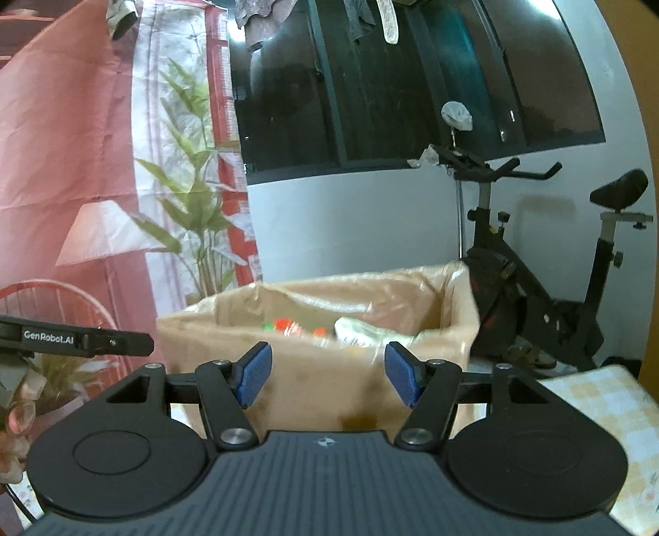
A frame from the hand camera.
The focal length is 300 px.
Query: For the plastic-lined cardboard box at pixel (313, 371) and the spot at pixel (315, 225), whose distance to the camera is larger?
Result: the spot at pixel (315, 225)
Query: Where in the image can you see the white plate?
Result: white plate not found
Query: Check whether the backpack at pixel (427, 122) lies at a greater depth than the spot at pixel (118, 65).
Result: backpack not found
